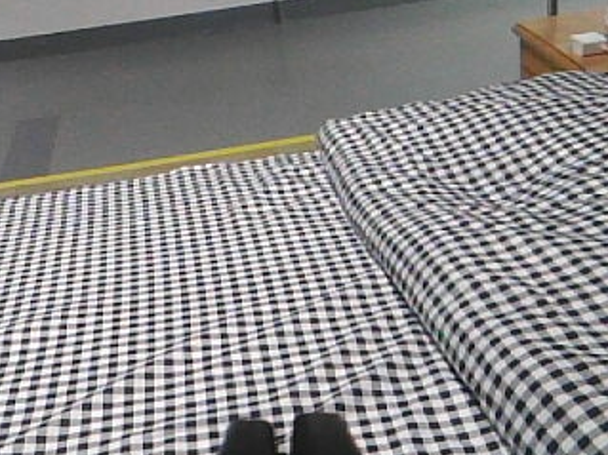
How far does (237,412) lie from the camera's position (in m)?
0.906

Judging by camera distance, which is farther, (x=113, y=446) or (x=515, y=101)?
(x=515, y=101)

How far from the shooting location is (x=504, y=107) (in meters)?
1.388

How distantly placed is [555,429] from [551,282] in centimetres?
21.7

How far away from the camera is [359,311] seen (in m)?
1.050

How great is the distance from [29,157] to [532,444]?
9.141 feet

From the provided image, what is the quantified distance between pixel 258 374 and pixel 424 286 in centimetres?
20.2

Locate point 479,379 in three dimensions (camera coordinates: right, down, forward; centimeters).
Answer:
(15.9, 13.9, 85.6)

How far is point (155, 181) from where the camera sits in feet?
4.921

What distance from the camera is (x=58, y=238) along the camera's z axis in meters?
1.339

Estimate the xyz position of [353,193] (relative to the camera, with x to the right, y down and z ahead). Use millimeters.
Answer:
(66, -45, 1260)

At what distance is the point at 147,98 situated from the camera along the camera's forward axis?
376.7 cm

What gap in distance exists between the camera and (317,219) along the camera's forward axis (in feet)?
4.224

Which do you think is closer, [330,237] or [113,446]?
[113,446]

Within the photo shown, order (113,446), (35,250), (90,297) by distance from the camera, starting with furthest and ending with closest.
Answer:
(35,250) > (90,297) > (113,446)

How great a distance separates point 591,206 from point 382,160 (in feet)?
1.108

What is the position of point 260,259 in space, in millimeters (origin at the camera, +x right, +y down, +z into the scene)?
(-56, 42, 1196)

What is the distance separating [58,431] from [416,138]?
68.9 centimetres

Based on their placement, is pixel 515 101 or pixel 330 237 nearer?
pixel 330 237

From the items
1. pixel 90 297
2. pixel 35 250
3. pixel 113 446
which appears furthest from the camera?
pixel 35 250

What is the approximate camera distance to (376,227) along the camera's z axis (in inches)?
45.82

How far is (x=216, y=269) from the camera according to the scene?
3.898 feet

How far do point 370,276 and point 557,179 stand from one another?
0.258 meters
